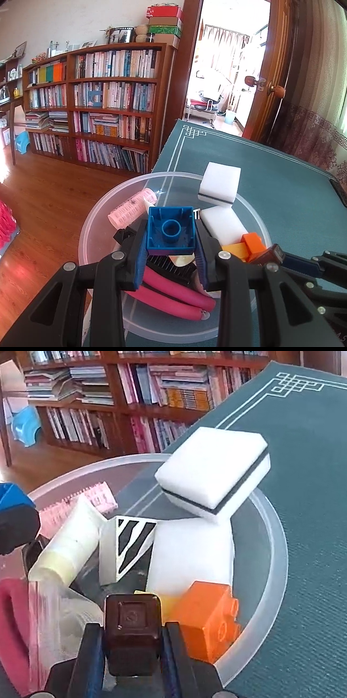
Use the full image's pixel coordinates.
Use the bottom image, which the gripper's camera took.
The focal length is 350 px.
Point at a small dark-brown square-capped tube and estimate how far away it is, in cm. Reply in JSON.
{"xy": [132, 633], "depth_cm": 11.3}
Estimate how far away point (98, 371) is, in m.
1.520
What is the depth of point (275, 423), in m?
0.330
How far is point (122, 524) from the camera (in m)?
0.215
